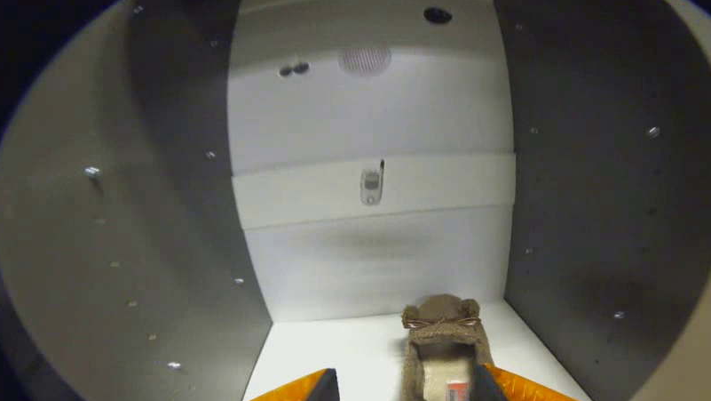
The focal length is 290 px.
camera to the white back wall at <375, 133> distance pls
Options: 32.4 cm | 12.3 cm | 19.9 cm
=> 32.4 cm
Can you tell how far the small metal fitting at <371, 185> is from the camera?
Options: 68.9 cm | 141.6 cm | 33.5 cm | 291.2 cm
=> 33.5 cm
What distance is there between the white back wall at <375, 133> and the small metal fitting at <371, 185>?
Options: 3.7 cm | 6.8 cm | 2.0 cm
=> 6.8 cm
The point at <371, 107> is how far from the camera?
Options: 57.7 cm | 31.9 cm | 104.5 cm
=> 31.9 cm
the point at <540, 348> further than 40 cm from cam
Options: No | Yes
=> No
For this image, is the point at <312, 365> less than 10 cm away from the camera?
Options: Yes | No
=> No
